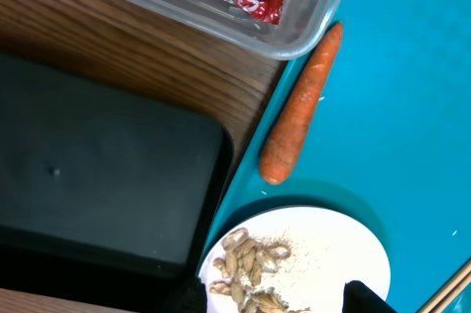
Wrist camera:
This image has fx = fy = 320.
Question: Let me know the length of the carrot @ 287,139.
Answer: Roughly 12.7 cm at its longest.

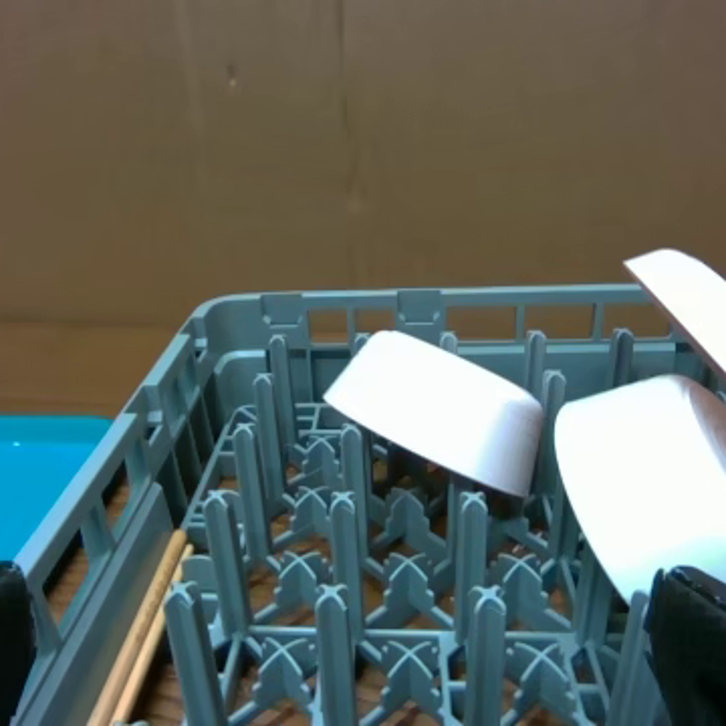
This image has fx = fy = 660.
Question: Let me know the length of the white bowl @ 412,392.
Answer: Roughly 9.9 cm at its longest.

